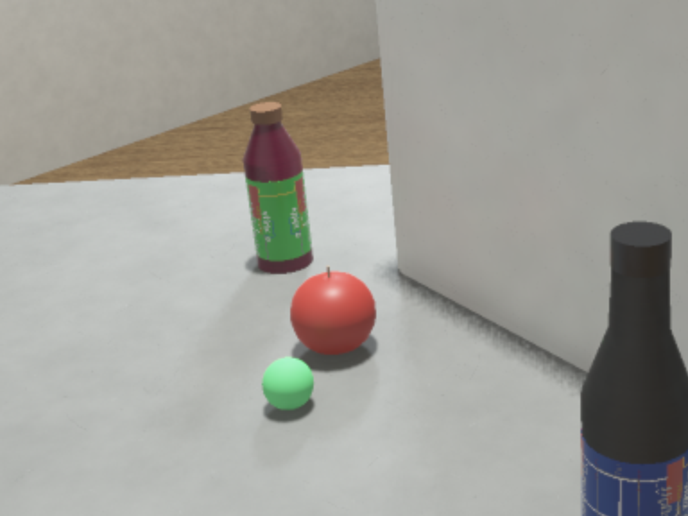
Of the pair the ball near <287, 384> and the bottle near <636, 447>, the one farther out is the ball.
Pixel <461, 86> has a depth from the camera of 33.0 in.
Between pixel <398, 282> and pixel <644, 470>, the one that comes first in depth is pixel <644, 470>.
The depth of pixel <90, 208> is 49.2 in.
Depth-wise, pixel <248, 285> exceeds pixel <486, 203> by 6.3 in.
